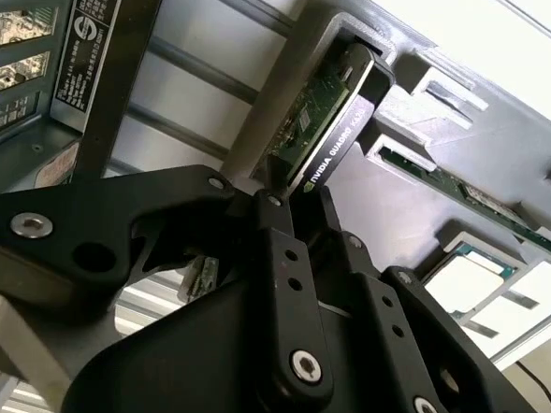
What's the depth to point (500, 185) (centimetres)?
Roughly 22 cm from the viewpoint.
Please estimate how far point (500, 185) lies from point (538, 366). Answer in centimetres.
It comes to 201 cm.
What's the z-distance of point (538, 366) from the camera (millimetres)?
It's about 1719 mm away.
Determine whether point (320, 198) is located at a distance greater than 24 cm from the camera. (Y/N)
N
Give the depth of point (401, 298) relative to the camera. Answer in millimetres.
Depth: 108 mm.
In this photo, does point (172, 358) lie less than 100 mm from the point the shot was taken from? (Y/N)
Y
